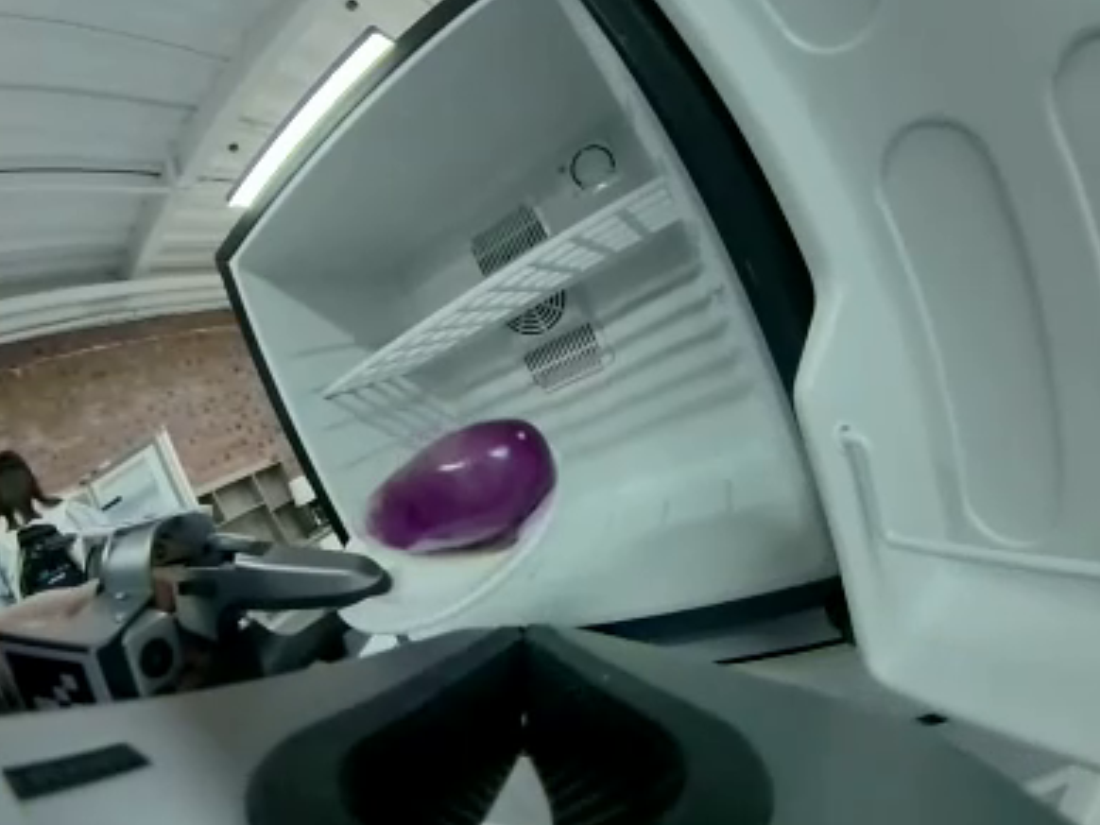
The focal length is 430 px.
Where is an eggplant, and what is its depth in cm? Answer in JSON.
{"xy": [460, 483], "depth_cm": 18.1}
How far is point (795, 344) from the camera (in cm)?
16.5
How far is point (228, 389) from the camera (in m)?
2.810
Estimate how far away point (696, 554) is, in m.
0.307
